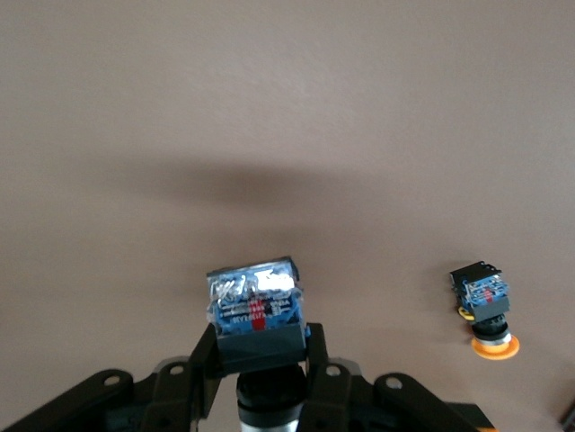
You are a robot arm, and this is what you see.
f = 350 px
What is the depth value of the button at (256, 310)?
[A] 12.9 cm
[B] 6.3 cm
[A]
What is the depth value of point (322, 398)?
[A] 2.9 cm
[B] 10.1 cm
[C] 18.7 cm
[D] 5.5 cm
[B]
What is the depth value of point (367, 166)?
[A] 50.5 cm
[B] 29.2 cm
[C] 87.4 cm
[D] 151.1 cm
[B]
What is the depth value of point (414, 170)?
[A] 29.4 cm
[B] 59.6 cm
[A]
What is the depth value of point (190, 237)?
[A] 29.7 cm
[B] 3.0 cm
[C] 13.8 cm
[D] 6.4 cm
[A]
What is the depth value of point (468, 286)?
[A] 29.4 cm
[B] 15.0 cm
[A]
